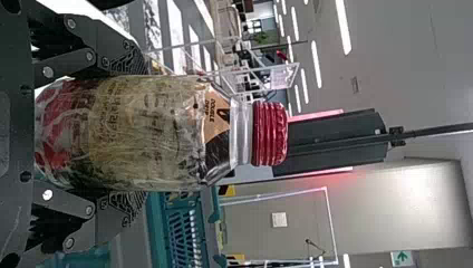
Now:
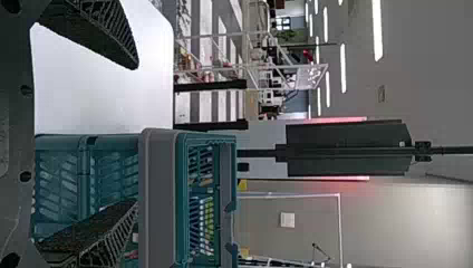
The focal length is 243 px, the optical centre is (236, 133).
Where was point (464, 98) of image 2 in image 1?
[429, 82]
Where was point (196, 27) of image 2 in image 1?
[167, 38]
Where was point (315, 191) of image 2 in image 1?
[302, 187]
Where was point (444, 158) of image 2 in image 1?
[416, 140]
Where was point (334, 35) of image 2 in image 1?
[303, 33]
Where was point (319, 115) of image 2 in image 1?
[299, 112]
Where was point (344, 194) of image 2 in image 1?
[330, 187]
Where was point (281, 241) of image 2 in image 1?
[276, 242]
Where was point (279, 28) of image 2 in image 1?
[251, 31]
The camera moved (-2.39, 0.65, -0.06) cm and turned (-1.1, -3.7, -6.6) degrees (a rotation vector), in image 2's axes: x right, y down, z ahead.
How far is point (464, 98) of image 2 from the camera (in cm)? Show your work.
Same point in image 1: (429, 82)
Lens distortion: small
Corrected for the turn = (429, 82) rotated by (1.1, 3.7, 6.6) degrees = (462, 99)
Parallax in x = 462 - 464 = -2 px, too small to triangulate
Estimated depth ≈ 219.8 cm
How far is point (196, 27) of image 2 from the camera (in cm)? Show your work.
Same point in image 1: (167, 38)
Lens distortion: small
Corrected for the turn = (167, 38) rotated by (1.1, 3.7, 6.6) degrees = (195, 28)
Parallax in x = 195 - 196 = -1 px, too small to triangulate
Estimated depth ≈ 332.3 cm
